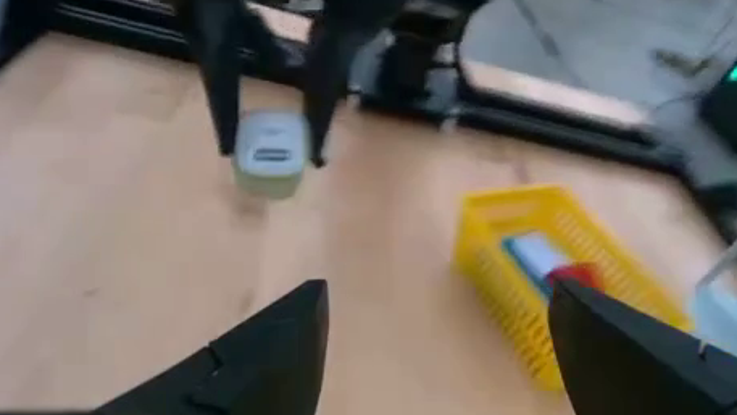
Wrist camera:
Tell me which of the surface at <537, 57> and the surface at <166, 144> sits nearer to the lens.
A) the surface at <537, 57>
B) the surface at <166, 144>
B)

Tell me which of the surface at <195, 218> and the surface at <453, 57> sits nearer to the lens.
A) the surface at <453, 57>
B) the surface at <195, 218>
B)

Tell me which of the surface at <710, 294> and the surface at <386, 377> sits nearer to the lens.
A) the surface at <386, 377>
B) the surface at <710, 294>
A)

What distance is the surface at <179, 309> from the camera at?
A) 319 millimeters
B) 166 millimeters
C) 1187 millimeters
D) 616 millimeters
A)

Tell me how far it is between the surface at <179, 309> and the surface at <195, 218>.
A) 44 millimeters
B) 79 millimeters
B)

